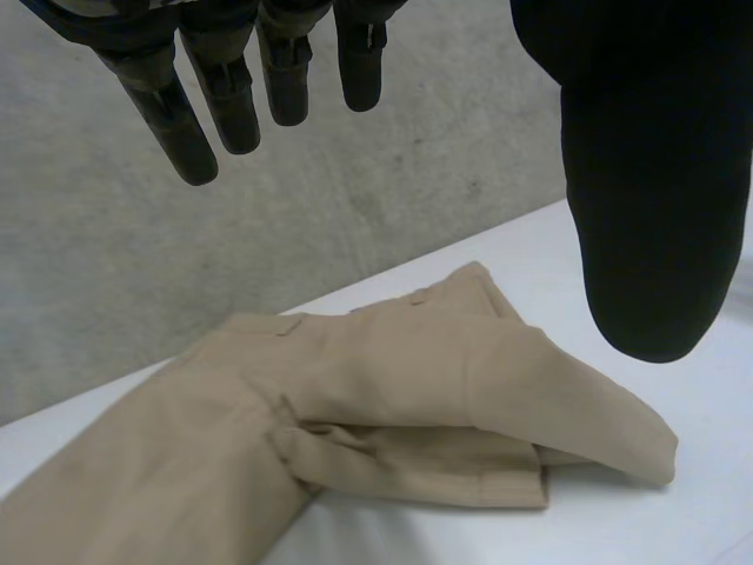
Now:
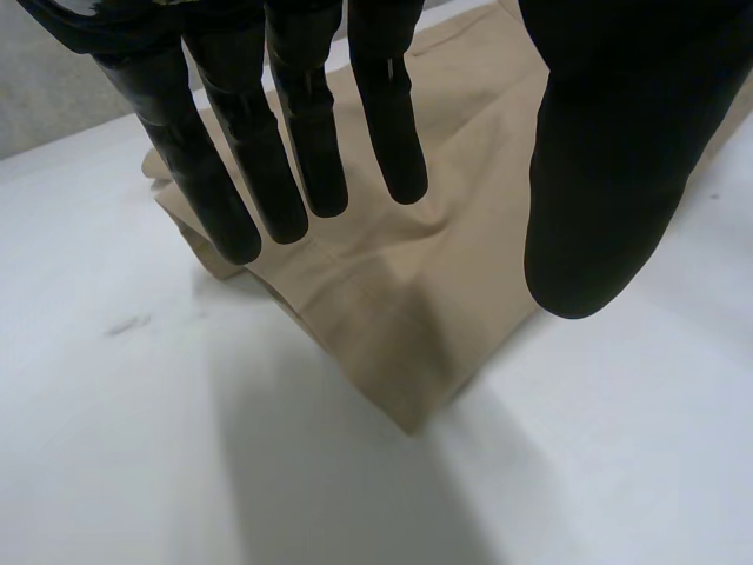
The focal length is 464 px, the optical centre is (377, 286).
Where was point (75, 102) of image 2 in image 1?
[92, 359]
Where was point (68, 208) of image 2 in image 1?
out of view
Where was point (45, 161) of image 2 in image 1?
[40, 443]
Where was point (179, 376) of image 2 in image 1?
out of view
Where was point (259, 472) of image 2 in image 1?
out of view
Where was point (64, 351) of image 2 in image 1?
out of view
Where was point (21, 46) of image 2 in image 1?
[43, 309]
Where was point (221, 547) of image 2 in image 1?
out of view
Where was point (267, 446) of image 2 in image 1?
out of view
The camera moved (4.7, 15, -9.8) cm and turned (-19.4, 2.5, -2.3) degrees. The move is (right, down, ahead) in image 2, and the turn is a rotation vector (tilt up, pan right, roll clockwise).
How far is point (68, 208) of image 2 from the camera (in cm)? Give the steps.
Same point in image 1: out of view, so can't triangulate
Depth ≈ 45.3 cm
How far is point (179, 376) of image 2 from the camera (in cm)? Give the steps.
Same point in image 1: out of view, so can't triangulate
Depth ≈ 23.1 cm
